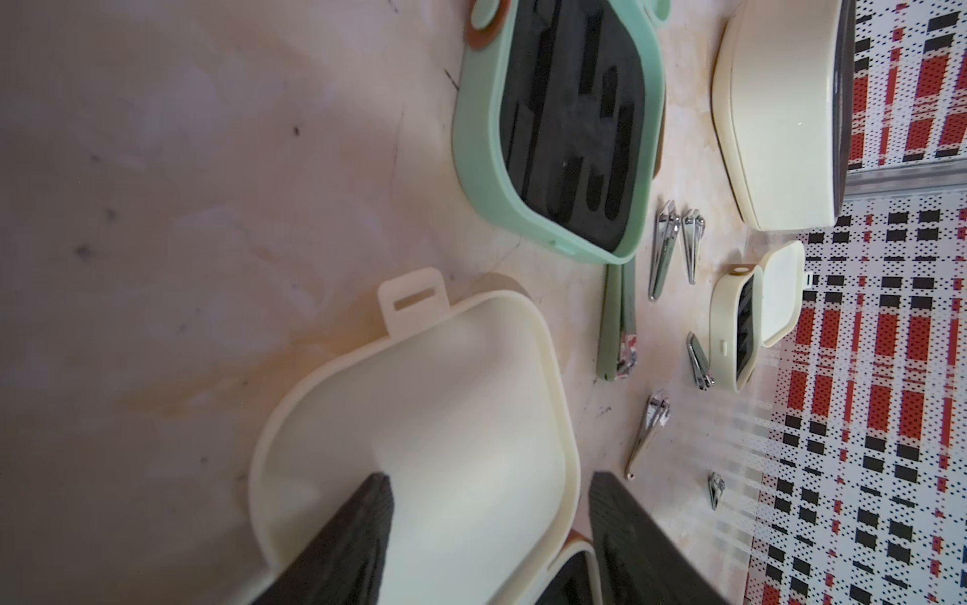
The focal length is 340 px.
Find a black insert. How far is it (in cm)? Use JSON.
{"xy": [572, 108], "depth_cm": 13.5}
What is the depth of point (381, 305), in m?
0.099
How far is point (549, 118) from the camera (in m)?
0.125
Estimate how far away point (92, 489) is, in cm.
6.4
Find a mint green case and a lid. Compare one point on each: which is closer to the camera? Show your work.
Mint green case: at (478, 158), depth ≈ 10.3 cm
Lid: at (783, 263), depth ≈ 39.5 cm
Compare the depths: 10.3 < 39.5
Closer: mint green case
